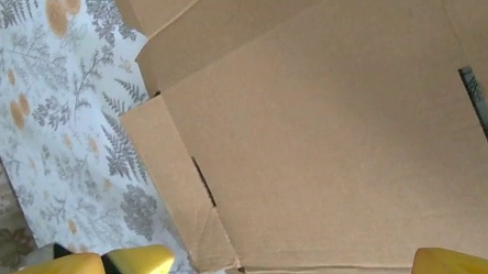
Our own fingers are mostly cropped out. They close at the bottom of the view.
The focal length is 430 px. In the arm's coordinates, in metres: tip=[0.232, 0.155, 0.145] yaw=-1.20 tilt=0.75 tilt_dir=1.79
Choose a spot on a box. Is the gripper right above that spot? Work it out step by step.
Box: at (310, 140)
Where the gripper would land: (457, 117)
Gap right in the picture ≈ -0.074 m
Gap up in the picture ≈ -0.031 m
Picture right, in the arm's axes = (cos(yaw), sin(yaw)) = (cos(-1.20), sin(-1.20)) = (0.362, -0.932)
Picture up, in the arm's axes = (-sin(yaw), cos(yaw)) = (0.932, 0.362)
Move = gap right · picture right + gap up · picture up = -0.074 · (0.362, -0.932) + (-0.031) · (0.932, 0.362) = (-0.056, 0.058) m
Target = tip + move = (0.232, 0.155) + (-0.056, 0.058) = (0.176, 0.213) m
Length of the move = √((-0.056)² + 0.058²) = 0.081 m
Lined up (within 0.02 m)? 0.081 ≥ 0.02, so no
